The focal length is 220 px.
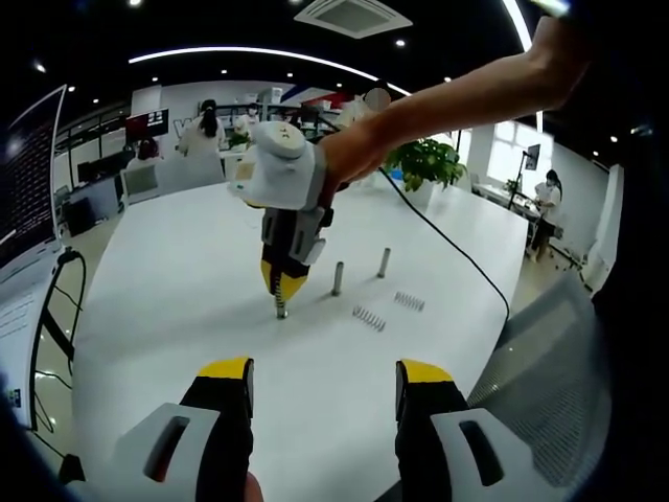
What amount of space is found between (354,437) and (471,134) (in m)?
6.27

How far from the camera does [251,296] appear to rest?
0.33m

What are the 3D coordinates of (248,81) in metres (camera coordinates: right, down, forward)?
(-2.023, -4.490, 3.883)

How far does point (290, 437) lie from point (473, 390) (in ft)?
0.76

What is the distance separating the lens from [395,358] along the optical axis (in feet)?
0.84

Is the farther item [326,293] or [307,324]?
[326,293]

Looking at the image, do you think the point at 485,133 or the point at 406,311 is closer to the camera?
the point at 406,311

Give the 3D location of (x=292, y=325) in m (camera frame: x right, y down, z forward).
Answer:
(-0.051, 0.090, 0.293)

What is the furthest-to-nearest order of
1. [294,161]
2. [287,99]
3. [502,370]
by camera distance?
1. [287,99]
2. [502,370]
3. [294,161]

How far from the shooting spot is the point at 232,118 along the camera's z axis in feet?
13.65

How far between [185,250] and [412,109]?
0.50 meters

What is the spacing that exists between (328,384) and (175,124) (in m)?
5.98

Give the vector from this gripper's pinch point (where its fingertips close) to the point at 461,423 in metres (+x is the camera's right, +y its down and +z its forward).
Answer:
(0.040, -0.006, -0.068)

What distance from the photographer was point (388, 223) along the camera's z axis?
0.67m

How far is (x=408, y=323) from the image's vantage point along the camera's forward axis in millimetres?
311

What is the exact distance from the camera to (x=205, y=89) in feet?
11.37

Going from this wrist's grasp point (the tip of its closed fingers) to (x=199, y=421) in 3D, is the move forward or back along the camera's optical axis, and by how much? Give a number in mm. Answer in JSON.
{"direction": "back", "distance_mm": 67}

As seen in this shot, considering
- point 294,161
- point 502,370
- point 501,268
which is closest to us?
point 294,161

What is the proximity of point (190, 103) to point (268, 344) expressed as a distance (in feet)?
19.52

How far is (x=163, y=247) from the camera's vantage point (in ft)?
1.41

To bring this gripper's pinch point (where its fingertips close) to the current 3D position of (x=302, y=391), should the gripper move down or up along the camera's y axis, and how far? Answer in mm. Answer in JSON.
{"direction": "down", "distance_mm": 85}

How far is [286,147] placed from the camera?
0.468 feet

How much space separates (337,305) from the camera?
336 millimetres

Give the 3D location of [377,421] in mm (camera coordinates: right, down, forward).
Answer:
(51, 169, 183)

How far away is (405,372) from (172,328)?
12.21 inches

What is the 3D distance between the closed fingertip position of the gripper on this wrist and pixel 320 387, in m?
0.13

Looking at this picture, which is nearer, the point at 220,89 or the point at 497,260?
the point at 497,260
